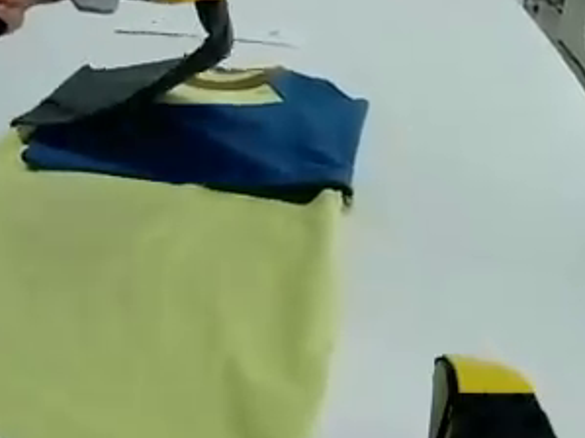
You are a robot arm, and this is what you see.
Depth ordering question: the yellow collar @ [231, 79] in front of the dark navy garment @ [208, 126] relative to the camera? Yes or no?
No.
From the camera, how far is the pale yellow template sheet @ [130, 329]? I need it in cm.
Approx. 22.5 cm.
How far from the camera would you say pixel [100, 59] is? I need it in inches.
Approx. 19.0 in.
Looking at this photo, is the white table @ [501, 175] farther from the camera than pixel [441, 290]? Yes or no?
Yes.
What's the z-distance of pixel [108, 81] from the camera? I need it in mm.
Approx. 429 mm.
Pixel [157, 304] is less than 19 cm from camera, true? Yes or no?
No.
